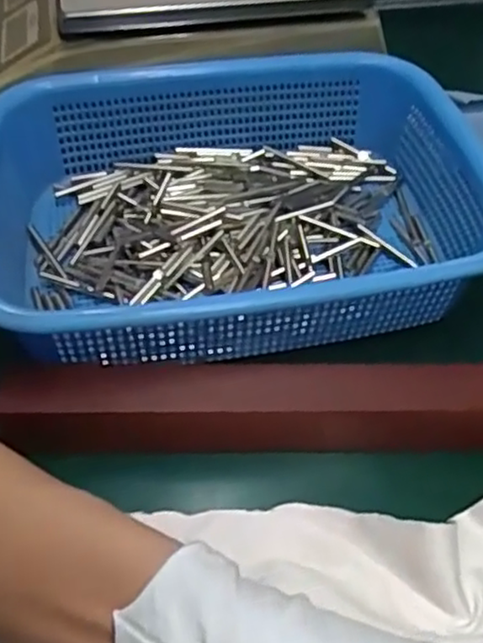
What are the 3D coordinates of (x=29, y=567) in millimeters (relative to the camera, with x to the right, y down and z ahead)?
(-73, 83, 242)

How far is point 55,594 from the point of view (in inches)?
9.26

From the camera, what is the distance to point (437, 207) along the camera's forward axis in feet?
1.38

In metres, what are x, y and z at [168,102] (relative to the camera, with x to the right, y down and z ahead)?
(-0.048, -0.145, 0.427)

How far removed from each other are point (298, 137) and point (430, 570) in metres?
0.30

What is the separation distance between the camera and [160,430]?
316 millimetres

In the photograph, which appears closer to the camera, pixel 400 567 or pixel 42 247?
pixel 400 567

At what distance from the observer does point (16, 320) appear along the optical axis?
288 millimetres

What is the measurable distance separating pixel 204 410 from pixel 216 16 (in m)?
0.25

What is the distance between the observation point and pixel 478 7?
608 mm

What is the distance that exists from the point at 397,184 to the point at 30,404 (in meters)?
0.28

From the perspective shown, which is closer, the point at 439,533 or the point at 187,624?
the point at 187,624

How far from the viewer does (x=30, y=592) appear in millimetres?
240

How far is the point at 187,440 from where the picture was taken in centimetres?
32.5

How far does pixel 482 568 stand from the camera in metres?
0.30

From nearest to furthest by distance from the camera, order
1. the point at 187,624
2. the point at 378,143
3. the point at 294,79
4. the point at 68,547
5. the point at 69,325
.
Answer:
1. the point at 187,624
2. the point at 68,547
3. the point at 69,325
4. the point at 294,79
5. the point at 378,143

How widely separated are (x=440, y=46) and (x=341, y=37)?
225 mm

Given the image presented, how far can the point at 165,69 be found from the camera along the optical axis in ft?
1.36

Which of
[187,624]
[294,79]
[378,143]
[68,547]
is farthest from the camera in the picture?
[378,143]

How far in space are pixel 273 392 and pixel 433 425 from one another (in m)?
0.08

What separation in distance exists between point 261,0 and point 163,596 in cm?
34.6

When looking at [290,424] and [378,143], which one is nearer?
[290,424]

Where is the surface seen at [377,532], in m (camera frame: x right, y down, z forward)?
(0.060, 0.092, 0.302)
